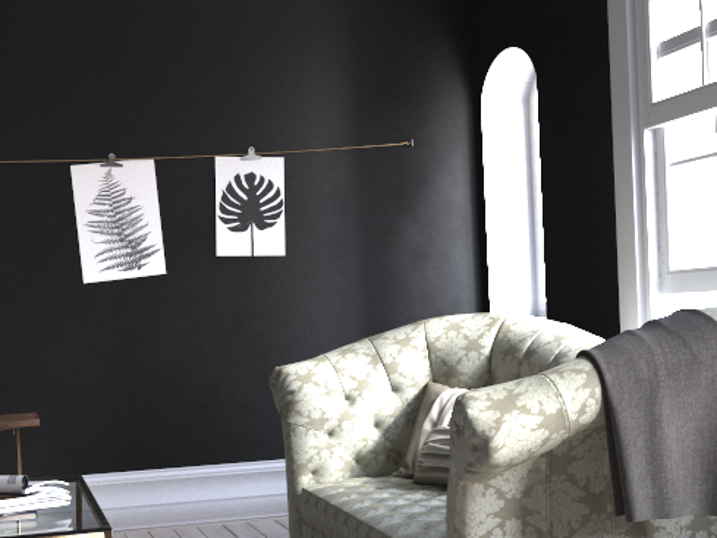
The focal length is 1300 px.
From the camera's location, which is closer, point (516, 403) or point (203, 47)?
point (516, 403)

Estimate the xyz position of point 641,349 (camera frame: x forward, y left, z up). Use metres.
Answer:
(3.46, -0.75, -0.22)

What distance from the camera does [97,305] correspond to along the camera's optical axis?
24.0ft

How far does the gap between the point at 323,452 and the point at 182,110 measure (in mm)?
2630

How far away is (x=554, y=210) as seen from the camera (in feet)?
22.6

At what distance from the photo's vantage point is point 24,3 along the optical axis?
728 centimetres

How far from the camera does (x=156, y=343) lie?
7.39 metres

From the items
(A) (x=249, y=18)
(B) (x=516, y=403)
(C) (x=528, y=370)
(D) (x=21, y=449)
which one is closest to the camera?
(B) (x=516, y=403)

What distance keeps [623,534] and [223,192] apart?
4.34m

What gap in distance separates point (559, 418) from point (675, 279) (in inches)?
94.3

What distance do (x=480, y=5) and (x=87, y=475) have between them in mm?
3577

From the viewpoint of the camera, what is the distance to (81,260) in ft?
23.9

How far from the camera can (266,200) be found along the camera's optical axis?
758 cm

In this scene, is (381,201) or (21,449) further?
(381,201)

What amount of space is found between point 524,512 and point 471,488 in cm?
18

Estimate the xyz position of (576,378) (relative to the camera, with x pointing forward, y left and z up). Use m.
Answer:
(3.41, -0.57, -0.29)

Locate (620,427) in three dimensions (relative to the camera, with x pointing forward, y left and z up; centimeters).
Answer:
(337, -68, -41)

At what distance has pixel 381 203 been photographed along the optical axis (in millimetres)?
7782

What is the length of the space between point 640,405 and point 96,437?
4.49m

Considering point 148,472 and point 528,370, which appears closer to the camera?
point 528,370

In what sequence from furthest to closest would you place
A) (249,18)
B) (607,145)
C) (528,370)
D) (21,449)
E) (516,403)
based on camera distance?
(249,18), (21,449), (607,145), (528,370), (516,403)

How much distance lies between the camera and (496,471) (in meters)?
3.39

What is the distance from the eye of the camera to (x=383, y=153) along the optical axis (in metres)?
7.80
